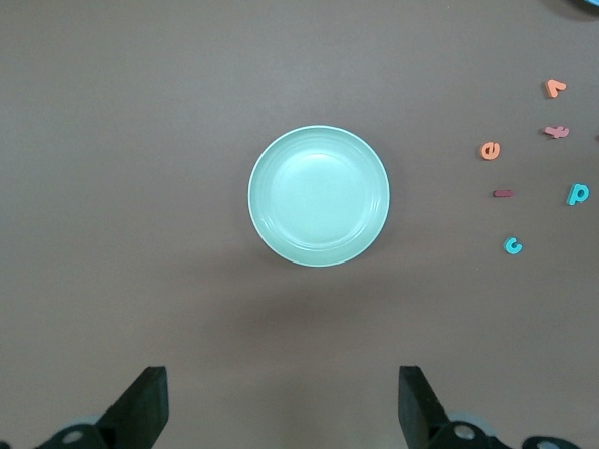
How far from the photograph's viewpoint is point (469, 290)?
0.597m

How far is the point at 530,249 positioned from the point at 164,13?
0.625 m

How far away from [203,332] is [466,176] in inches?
18.13

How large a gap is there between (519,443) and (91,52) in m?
0.893

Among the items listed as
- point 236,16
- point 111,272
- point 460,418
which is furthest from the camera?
point 460,418

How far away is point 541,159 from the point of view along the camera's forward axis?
0.562 metres

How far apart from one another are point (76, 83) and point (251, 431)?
0.586m

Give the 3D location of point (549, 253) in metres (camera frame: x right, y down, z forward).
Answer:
(0.384, 0.045, 0.587)

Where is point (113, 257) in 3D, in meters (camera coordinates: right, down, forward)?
(-0.276, 0.050, 0.587)

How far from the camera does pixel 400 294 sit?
59.7 cm

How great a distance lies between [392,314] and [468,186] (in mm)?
223

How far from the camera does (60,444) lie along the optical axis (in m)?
0.101

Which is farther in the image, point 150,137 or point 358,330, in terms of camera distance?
point 358,330

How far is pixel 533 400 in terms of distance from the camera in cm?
62.9

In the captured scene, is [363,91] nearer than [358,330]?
Yes

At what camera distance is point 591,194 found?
0.571 metres

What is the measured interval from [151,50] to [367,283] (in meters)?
0.450

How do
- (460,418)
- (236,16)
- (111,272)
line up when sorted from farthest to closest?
(460,418)
(111,272)
(236,16)

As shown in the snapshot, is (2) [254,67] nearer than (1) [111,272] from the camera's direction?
Yes

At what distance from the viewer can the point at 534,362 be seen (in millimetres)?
617

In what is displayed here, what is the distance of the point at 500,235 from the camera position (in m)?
0.582

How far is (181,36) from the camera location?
534 millimetres

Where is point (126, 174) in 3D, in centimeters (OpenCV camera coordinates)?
(-24.7, -7.1, 56.5)
